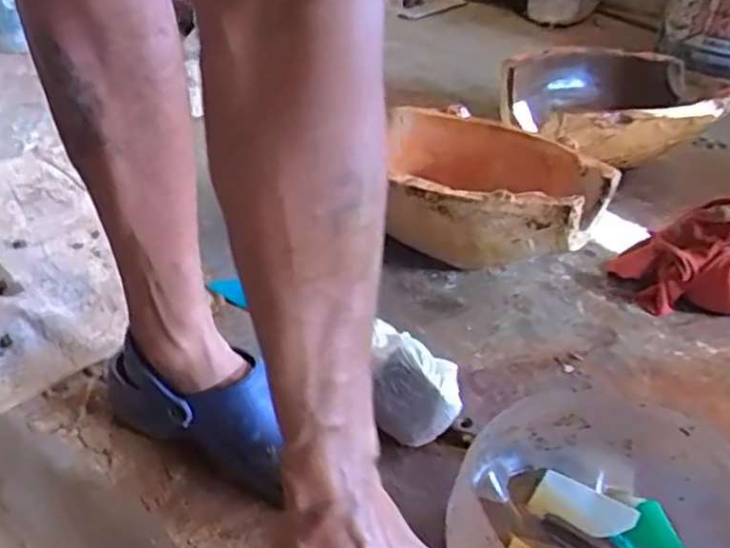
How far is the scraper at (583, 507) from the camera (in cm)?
61.2
